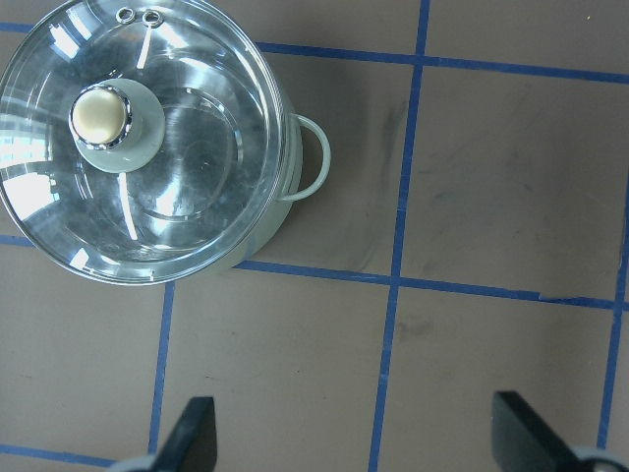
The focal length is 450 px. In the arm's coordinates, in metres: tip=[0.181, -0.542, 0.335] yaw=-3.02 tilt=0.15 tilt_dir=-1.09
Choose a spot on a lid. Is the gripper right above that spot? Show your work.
Lid: pixel (142, 130)
Where the gripper would land: (345, 304)
Error right in the image ≈ -0.144 m
Error up in the image ≈ 0.143 m
Image right, in the arm's axes = (cos(yaw), sin(yaw)) = (cos(-3.02), sin(-3.02)) = (-0.993, -0.121)
Image up, in the arm's axes = (-sin(yaw), cos(yaw)) = (0.121, -0.993)
Move = error right · image right + error up · image up = -0.144 · (-0.993, -0.121) + 0.143 · (0.121, -0.993) = (0.160, -0.125) m
New position = tip + move = (0.181, -0.542) + (0.160, -0.125) = (0.341, -0.667) m
Length of the move = √(0.160² + (-0.125)²) = 0.203 m
Lined up (within 0.02 m)? 0.203 ≥ 0.02, so no
